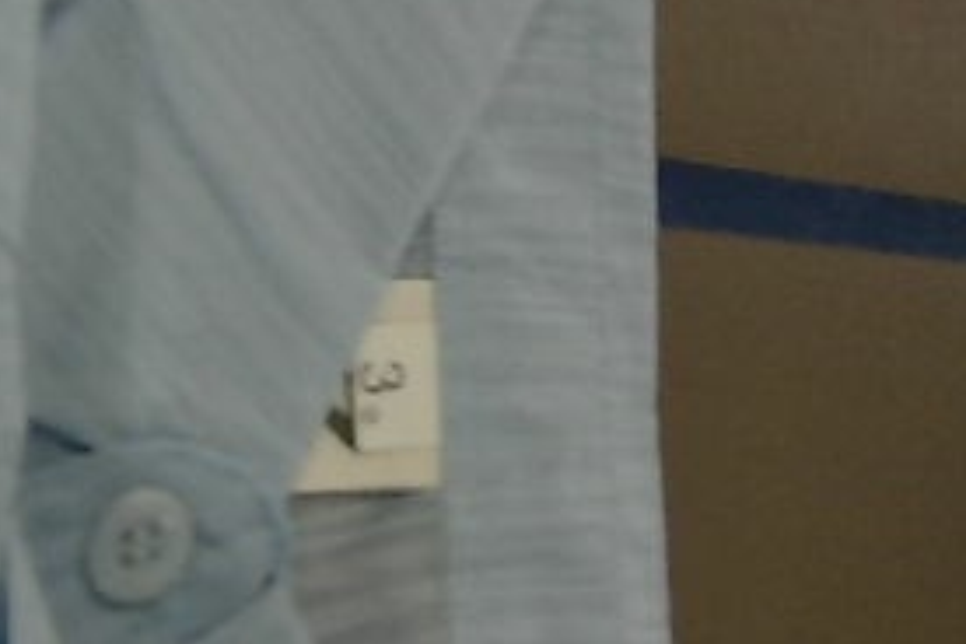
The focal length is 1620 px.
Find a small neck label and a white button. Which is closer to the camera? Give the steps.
Small neck label: at (390, 418), depth ~ 19.5 cm
White button: at (141, 544), depth ~ 17.2 cm
Compare the depths: 17.2 < 19.5
Closer: white button
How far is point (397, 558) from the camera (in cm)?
19.2
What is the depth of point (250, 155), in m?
0.189
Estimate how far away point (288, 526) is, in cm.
18.2
